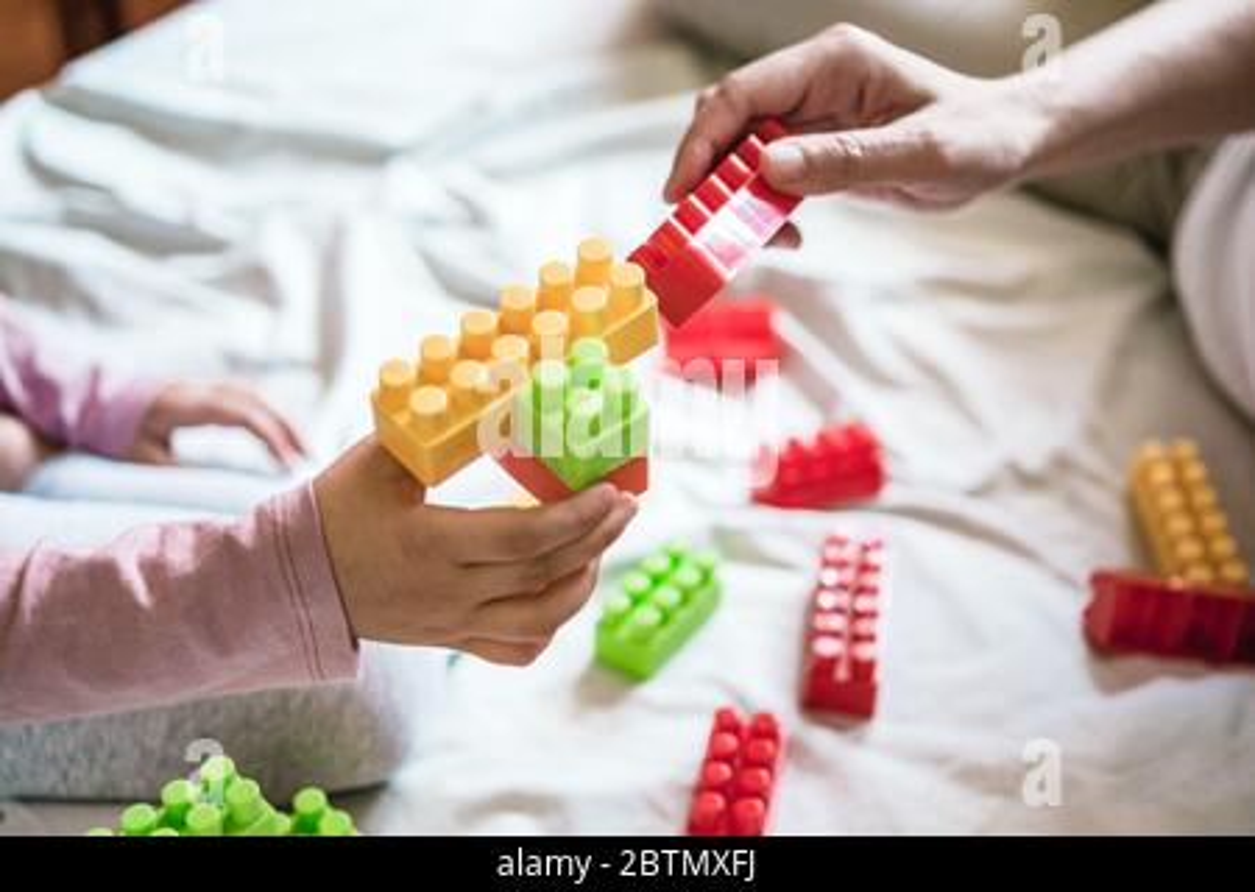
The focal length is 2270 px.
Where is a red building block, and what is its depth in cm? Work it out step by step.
Pixel: (715, 229)
Edge pixels: (659, 308), (785, 132)
Size in pixels = √((785 - 659)² + (308 - 132)²) = 216 px
Real size ≈ 6.6 cm
Depth = focal length · real size / size in pixels = 2270 · 6.6 / 216 = 69.4 cm
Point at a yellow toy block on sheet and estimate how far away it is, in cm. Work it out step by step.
Pixel: (503, 355)
Edge pixels: (380, 441), (640, 268)
Size in pixels = √((640 - 380)² + (441 - 268)²) = 312 px
Real size ≈ 8.9 cm
Depth = focal length · real size / size in pixels = 2270 · 8.9 / 312 = 64.8 cm
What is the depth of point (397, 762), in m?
0.821
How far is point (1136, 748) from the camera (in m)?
0.837
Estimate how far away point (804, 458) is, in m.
0.929
